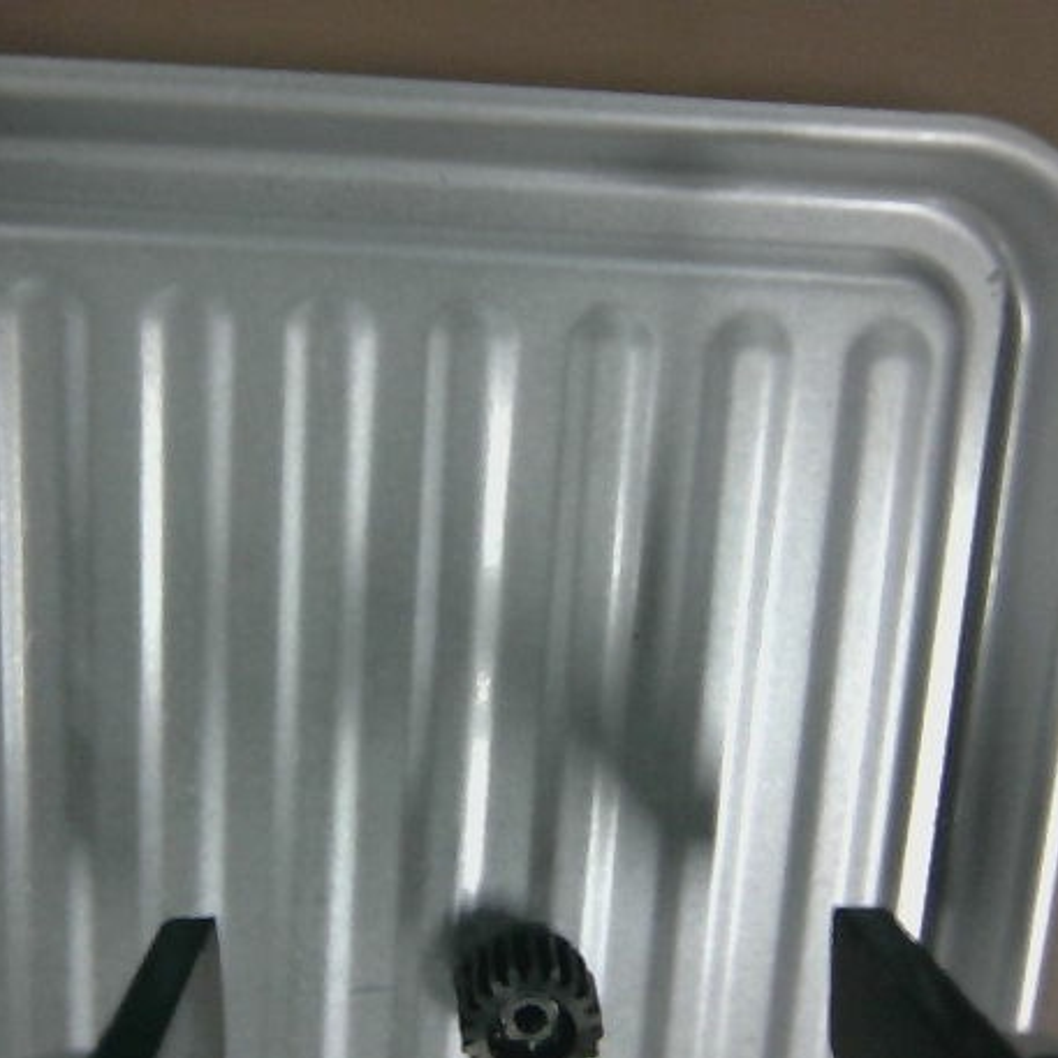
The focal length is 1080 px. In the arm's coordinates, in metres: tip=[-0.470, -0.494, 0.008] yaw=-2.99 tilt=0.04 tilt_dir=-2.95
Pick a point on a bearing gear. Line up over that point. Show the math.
Bearing gear: at (524, 989)
Where the gripper would land: (517, 935)
Gap right in the image ≈ 0.000 m
Gap up in the image ≈ -0.006 m
Image right, in the arm's axes = (cos(yaw), sin(yaw)) = (cos(-2.99), sin(-2.99)) = (-0.989, -0.151)
Image up, in the arm's axes = (-sin(yaw), cos(yaw)) = (0.151, -0.989)
Move = gap right × image right + gap up × image up = 0.000 × (-0.989, -0.151) + (-0.006) × (0.151, -0.989) = (-0.001, 0.006) m
New position = tip + move = (-0.470, -0.494) + (-0.001, 0.006) = (-0.471, -0.488) m
Length of the move = √((-0.001)² + 0.006²) = 0.006 m
Already lined up (within 0.02 m)? 0.006 < 0.02, so yes
